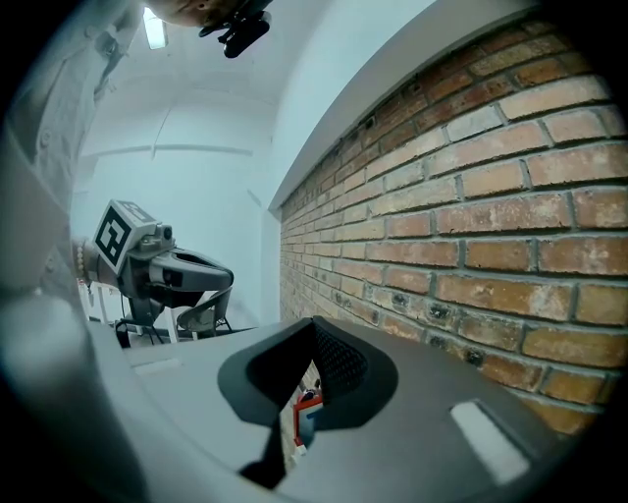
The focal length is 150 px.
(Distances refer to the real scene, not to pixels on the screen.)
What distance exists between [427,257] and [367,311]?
0.23 meters

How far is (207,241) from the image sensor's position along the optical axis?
4.252 ft

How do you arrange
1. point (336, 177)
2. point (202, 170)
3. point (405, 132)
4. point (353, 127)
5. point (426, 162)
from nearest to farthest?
point (426, 162) < point (405, 132) < point (353, 127) < point (336, 177) < point (202, 170)

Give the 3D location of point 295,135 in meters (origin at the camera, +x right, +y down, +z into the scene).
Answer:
(-0.091, -0.531, 0.606)

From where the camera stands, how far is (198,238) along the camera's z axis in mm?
1260

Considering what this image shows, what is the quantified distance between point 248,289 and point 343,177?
56.15 inches

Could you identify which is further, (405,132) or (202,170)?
(202,170)

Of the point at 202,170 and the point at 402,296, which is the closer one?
the point at 402,296

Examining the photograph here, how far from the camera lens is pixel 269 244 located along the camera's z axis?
148.2 cm

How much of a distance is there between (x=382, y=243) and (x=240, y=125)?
208.7 centimetres

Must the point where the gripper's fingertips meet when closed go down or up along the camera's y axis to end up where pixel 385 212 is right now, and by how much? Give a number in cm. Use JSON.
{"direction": "up", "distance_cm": 13.8}

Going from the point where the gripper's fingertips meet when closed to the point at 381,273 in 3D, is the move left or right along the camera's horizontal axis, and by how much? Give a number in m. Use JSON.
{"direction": "right", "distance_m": 0.177}

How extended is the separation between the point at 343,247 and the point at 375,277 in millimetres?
170

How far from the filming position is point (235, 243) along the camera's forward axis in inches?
55.18

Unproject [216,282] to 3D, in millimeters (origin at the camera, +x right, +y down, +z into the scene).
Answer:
(-124, 46, 163)

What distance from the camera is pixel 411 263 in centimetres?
28.1

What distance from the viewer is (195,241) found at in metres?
1.25

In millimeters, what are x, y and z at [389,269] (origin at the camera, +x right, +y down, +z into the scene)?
(180, 57, 335)

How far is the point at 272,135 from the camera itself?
60.69 inches

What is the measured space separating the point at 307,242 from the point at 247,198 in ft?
3.42

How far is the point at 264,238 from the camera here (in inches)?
57.93

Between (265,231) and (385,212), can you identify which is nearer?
(385,212)

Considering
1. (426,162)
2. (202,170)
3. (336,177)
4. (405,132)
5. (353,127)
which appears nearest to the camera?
(426,162)

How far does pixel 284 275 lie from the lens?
4.281ft

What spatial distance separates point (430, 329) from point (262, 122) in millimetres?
2332

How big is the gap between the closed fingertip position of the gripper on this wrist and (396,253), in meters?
0.29

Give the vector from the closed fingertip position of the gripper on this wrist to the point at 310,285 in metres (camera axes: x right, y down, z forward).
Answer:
(-0.016, 0.154, 0.655)
